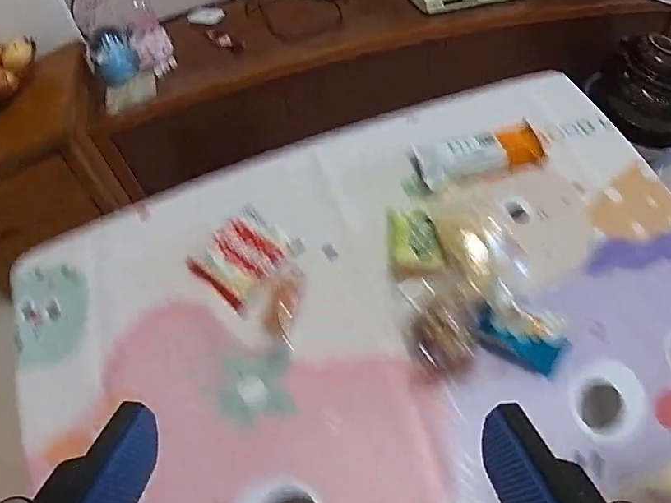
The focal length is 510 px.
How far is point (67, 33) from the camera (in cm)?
109.9
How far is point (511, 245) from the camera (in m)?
0.415
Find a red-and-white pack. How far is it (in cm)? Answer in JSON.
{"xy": [245, 256], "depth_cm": 44.7}
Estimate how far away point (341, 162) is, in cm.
48.6
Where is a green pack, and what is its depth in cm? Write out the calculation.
Location: (414, 240)
Opposite edges: (388, 247), (438, 238)
Apparent size = sqrt((438 - 388)^2 + (247 - 238)^2) = 51 px
Actual size: about 4.2 cm
Distance = focal length * actual size / apparent size = 510 * 4.2 / 51 = 42.0 cm
